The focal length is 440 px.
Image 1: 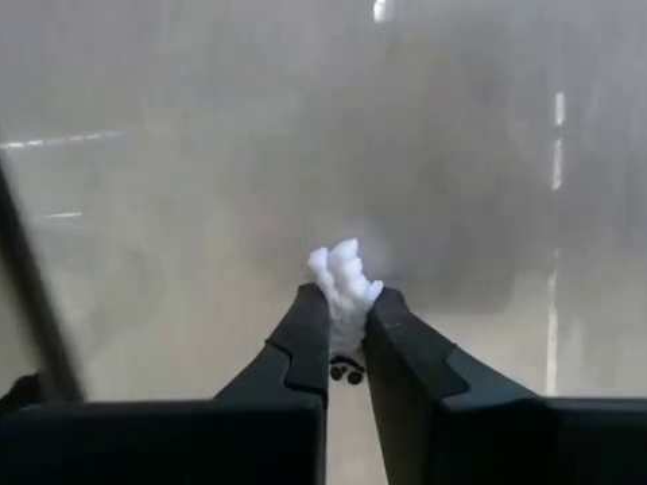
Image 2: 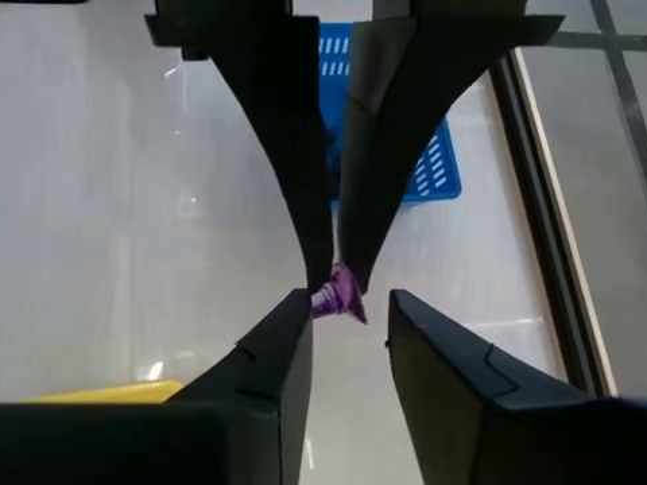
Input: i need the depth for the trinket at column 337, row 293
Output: 122 mm
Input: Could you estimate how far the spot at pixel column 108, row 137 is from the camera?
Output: 351 mm
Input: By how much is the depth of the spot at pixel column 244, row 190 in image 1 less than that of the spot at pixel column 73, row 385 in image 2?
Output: 194 mm
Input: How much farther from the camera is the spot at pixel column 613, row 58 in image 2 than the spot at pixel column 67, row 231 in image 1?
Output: 1479 mm
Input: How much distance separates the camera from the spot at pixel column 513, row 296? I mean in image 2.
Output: 372 mm
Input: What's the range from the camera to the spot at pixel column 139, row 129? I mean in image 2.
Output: 357 mm
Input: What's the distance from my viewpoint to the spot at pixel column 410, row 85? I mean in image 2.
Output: 91 mm
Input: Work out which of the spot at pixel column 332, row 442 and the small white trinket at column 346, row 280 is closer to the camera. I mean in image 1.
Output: The small white trinket at column 346, row 280
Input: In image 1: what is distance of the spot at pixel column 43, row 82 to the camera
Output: 108 mm
